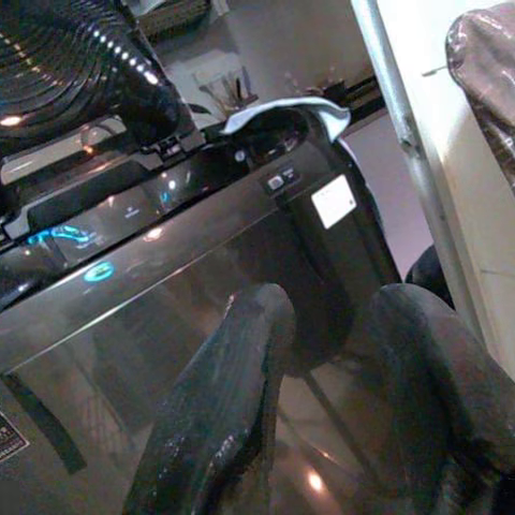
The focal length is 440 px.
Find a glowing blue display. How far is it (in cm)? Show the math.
Pixel: (99, 273)
Opposite edges: (84, 279), (113, 267)
Apparent span = sqrt((113 - 84)^2 + (279 - 267)^2) = 31 px
Actual span: about 2.8 cm
Distance from the camera = focal length * actual span / apparent span = 440 * 2.8 / 31 = 39.7 cm
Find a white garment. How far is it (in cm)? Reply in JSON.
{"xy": [335, 117], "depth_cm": 60.8}
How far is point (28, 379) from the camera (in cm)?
37.7
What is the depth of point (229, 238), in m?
0.47
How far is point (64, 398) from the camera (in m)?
0.39
